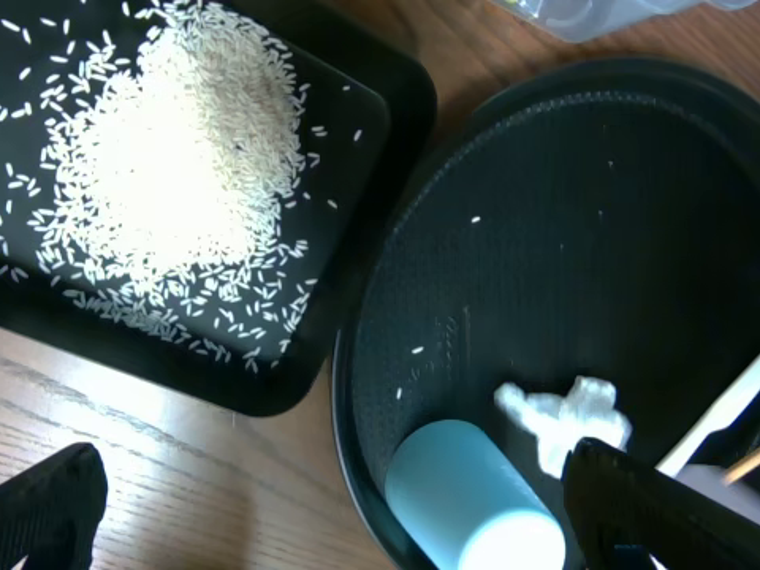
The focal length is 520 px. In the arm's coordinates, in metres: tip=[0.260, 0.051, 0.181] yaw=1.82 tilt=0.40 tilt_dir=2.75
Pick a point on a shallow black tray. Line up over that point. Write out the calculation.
Shallow black tray: pixel (643, 260)
Spot straight below the gripper: (248, 300)
Offset right in the image ≈ 0.252 m
Offset up in the image ≈ 0.020 m
Image right, in the arm's axes = (cos(yaw), sin(yaw)) = (cos(1.82), sin(1.82)) = (-0.247, 0.969)
Image up, in the arm's axes = (-sin(yaw), cos(yaw)) = (-0.969, -0.247)
Move = offset right * image right + offset up * image up = 0.252 * (-0.247, 0.969) + 0.020 * (-0.969, -0.247) = (-0.082, 0.239) m
Target = tip + move = (0.260, 0.051) + (-0.082, 0.239) = (0.178, 0.290) m
Length of the move = sqrt((-0.082)^2 + 0.239^2) = 0.253 m
Lined up already (within 0.02 m)? 0.253 >= 0.02, so no
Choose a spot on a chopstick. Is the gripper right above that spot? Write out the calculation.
Chopstick: pixel (732, 475)
Spot straight below the gripper: (248, 300)
Offset right in the image ≈ 0.326 m
Offset up in the image ≈ -0.129 m
Image right, in the arm's axes = (cos(yaw), sin(yaw)) = (cos(1.82), sin(1.82)) = (-0.247, 0.969)
Image up, in the arm's axes = (-sin(yaw), cos(yaw)) = (-0.969, -0.247)
Move = offset right * image right + offset up * image up = 0.326 * (-0.247, 0.969) + (-0.129) * (-0.969, -0.247) = (0.044, 0.348) m
Target = tip + move = (0.260, 0.051) + (0.044, 0.348) = (0.304, 0.399) m
Length of the move = sqrt(0.044^2 + 0.348^2) = 0.351 m
Lined up (within 0.02 m)? 0.351 >= 0.02, so no
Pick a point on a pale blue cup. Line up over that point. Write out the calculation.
Pale blue cup: pixel (471, 513)
Spot straight below the gripper: (248, 300)
Offset right in the image ≈ 0.098 m
Offset up in the image ≈ -0.096 m
Image right, in the arm's axes = (cos(yaw), sin(yaw)) = (cos(1.82), sin(1.82)) = (-0.247, 0.969)
Image up, in the arm's axes = (-sin(yaw), cos(yaw)) = (-0.969, -0.247)
Move = offset right * image right + offset up * image up = 0.098 * (-0.247, 0.969) + (-0.096) * (-0.969, -0.247) = (0.069, 0.119) m
Target = tip + move = (0.260, 0.051) + (0.069, 0.119) = (0.329, 0.170) m
Length of the move = sqrt(0.069^2 + 0.119^2) = 0.138 m
Lined up already (within 0.02 m)? 0.138 >= 0.02, so no
